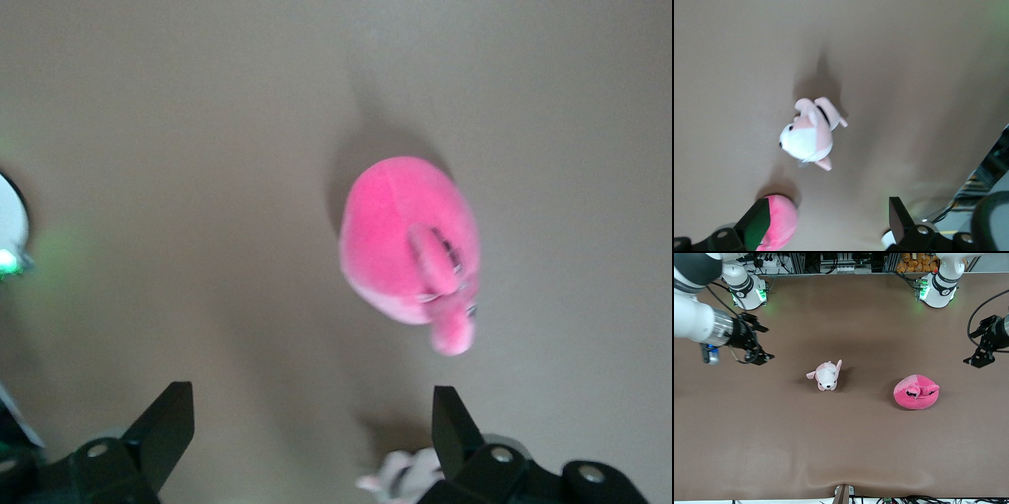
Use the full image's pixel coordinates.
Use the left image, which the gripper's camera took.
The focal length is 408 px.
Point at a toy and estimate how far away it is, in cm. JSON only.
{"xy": [404, 247], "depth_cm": 37.4}
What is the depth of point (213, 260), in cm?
55.2
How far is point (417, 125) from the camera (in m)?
0.45
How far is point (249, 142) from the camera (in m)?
0.49
